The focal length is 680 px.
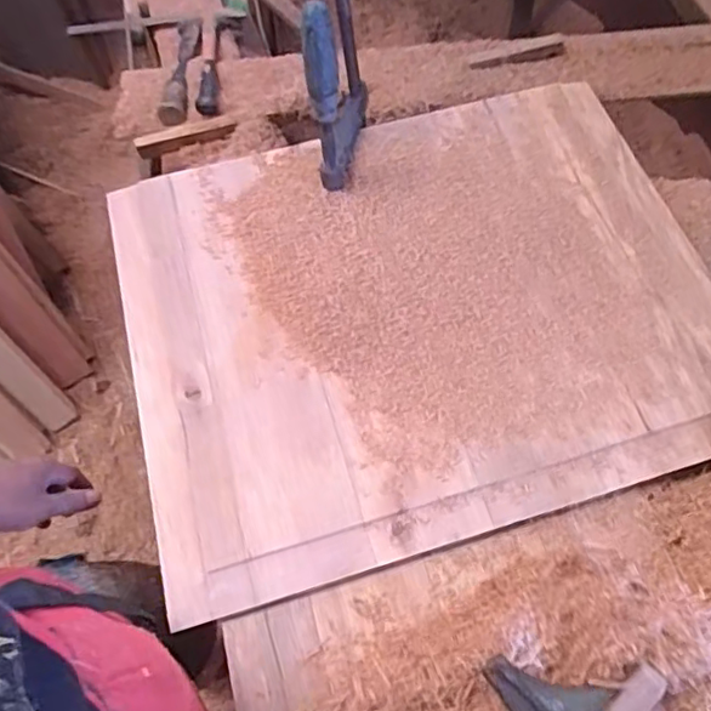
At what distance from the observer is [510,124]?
2.898 ft

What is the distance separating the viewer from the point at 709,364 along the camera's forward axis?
67.3cm

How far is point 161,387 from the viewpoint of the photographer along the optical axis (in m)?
0.707

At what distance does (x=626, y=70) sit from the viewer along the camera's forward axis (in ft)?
3.957

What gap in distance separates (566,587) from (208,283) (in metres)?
0.488

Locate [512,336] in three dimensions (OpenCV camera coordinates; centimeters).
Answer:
(16.6, -1.9, 70.8)

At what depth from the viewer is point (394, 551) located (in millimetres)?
609

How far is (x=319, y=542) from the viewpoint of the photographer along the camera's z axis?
0.615 meters

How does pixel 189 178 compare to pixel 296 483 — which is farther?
pixel 189 178

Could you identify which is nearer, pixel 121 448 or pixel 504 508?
pixel 504 508

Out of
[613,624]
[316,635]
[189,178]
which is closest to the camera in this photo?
[613,624]

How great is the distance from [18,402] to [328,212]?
1105 mm

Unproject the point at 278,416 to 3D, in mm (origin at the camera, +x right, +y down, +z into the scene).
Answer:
(-75, 61, 682)

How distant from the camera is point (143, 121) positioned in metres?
1.162

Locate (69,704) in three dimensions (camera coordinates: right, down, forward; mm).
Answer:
(-134, 165, 329)

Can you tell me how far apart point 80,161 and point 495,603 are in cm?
198.4

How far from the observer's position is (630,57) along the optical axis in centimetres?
121.6

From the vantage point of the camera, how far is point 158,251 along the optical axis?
79.6 cm

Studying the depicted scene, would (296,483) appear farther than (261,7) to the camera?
No

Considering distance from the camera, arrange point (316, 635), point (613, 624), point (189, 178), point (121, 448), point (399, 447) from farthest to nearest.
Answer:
1. point (121, 448)
2. point (189, 178)
3. point (399, 447)
4. point (316, 635)
5. point (613, 624)

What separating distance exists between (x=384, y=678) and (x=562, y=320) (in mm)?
395

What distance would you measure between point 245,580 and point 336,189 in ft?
1.515

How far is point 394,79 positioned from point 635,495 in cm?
79.2
